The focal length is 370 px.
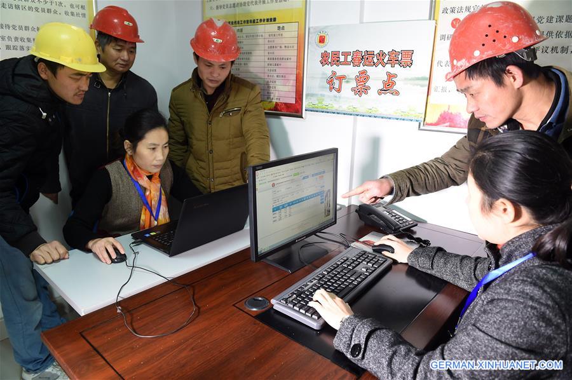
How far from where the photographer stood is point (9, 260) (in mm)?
1582

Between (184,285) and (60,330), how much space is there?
36cm

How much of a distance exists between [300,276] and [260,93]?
144 cm

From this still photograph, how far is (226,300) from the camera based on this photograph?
1141 mm

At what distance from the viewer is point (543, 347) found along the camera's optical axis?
642 millimetres

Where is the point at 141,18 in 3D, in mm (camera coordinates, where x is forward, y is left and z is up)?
(2566, 999, 1187)

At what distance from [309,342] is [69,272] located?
34.6 inches

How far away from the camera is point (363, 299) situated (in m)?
1.14

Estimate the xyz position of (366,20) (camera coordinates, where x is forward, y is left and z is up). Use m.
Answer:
(1.92, -0.42, 0.88)

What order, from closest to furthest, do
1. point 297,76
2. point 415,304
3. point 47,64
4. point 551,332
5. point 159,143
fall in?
point 551,332
point 415,304
point 47,64
point 159,143
point 297,76

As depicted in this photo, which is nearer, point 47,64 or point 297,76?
point 47,64

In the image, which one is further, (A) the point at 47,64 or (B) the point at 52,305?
(B) the point at 52,305

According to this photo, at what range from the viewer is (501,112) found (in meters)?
1.21

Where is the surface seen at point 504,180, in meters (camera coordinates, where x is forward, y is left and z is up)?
(0.76, -0.45, 0.02)

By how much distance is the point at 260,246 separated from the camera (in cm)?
124

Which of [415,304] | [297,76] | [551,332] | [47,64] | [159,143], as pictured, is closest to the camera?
[551,332]

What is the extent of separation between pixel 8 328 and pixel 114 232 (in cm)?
61

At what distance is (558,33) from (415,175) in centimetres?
76

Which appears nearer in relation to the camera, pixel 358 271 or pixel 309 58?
pixel 358 271

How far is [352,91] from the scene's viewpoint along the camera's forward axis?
6.66 feet

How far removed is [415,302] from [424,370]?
1.35ft

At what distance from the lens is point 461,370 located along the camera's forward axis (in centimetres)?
69

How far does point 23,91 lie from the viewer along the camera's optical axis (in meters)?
1.50
